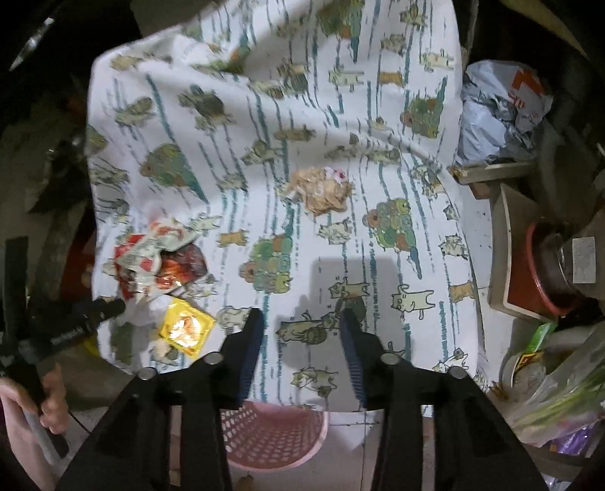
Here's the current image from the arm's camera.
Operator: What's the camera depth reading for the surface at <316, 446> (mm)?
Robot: 261
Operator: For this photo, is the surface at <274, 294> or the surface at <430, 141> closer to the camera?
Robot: surface at <274, 294>
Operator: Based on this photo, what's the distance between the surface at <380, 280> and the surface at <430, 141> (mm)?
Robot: 242
